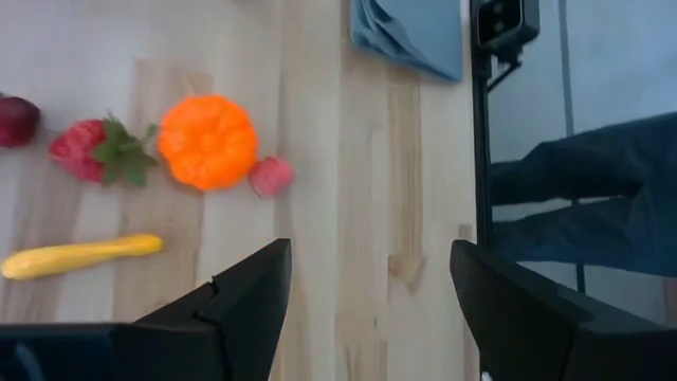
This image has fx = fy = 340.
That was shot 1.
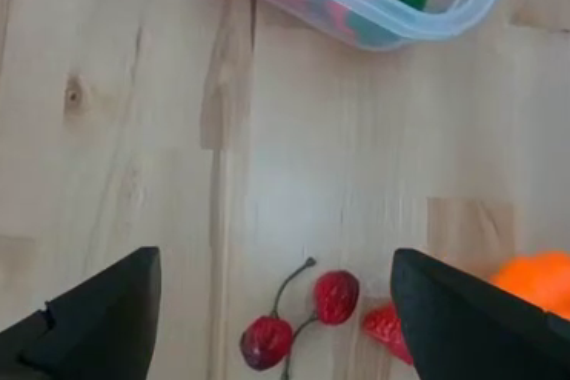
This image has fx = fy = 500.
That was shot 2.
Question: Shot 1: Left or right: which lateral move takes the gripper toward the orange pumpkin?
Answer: left

